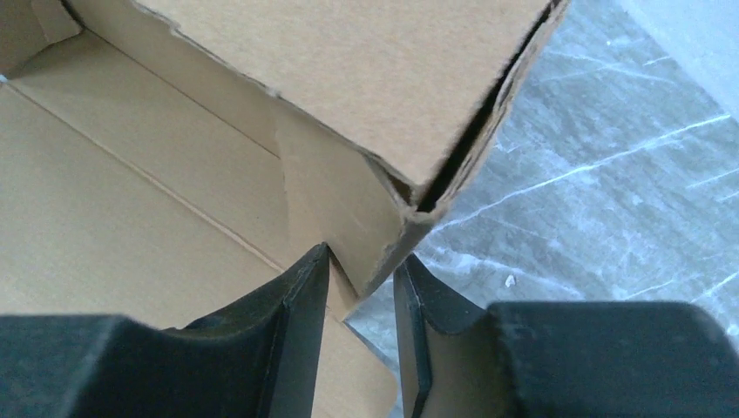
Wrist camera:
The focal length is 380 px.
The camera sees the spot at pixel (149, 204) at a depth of 8.9 inches.
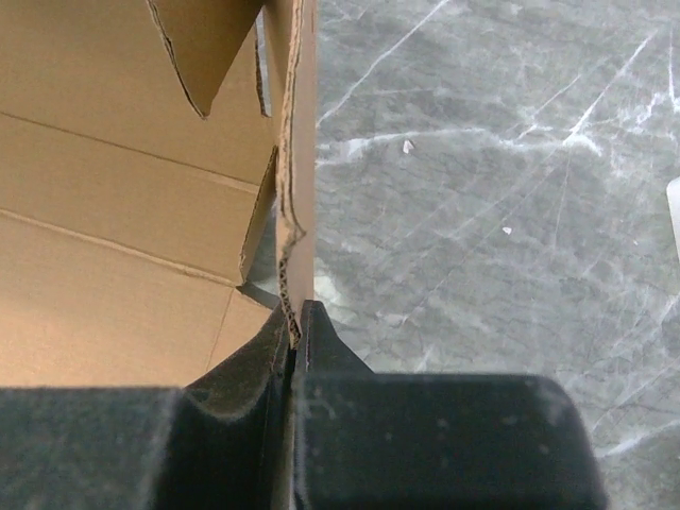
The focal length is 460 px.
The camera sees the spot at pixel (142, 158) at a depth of 10.5 inches.
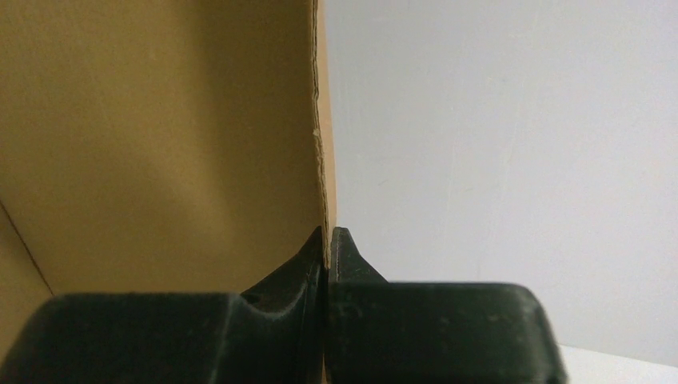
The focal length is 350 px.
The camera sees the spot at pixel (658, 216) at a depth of 15.8 inches.
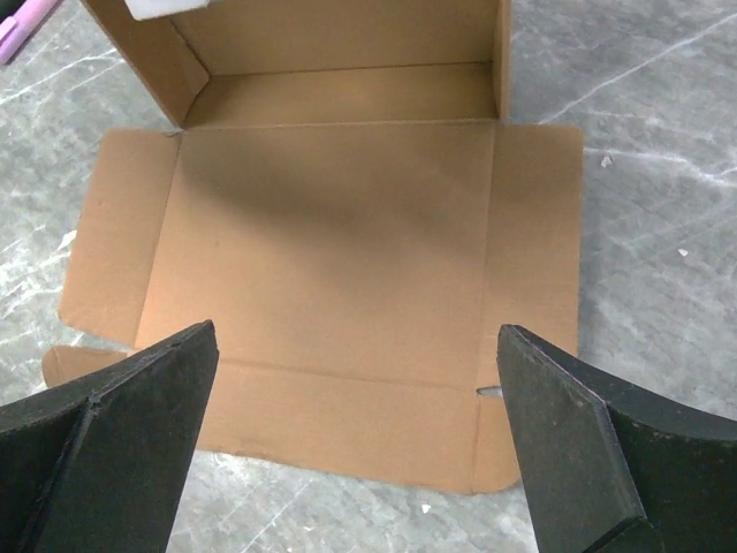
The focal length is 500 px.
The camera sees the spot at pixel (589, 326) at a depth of 12.0 inches.
